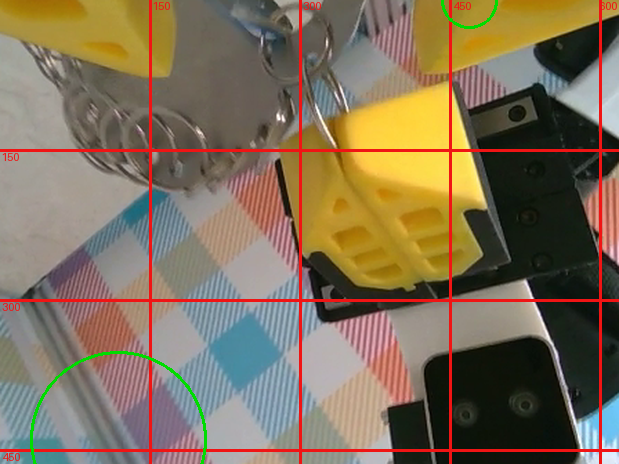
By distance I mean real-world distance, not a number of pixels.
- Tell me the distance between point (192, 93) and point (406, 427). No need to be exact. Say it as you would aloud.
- thirteen centimetres
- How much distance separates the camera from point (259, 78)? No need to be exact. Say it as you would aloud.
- thirteen centimetres
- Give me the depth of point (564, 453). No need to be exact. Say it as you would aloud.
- fifteen centimetres
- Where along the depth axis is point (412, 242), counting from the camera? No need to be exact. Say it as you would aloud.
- fifteen centimetres
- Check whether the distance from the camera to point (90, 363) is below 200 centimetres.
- yes
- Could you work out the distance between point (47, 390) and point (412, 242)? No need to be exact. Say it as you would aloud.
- eighty centimetres
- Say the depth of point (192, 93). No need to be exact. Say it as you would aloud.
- thirteen centimetres
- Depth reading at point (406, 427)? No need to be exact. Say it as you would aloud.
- eighteen centimetres
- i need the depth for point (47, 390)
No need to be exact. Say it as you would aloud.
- seventy-nine centimetres
